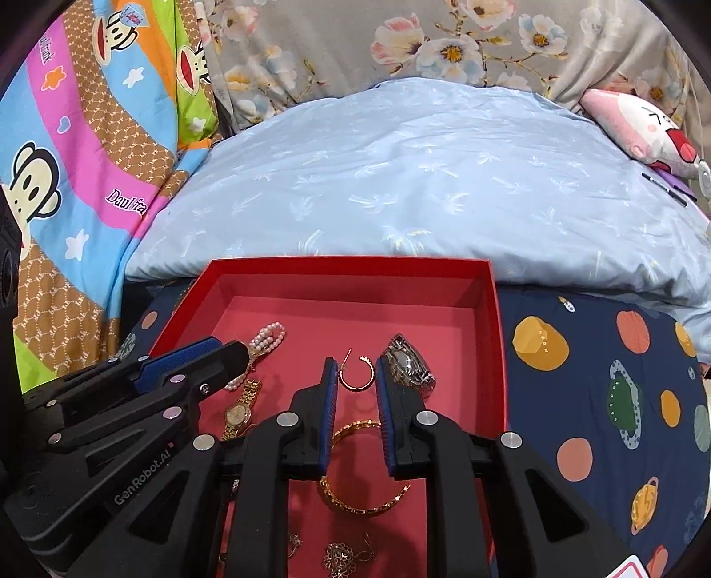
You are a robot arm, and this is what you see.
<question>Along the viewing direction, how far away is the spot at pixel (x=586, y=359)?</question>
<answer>Approximately 0.151 m</answer>
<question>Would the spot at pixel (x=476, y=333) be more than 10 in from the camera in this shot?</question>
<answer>No</answer>
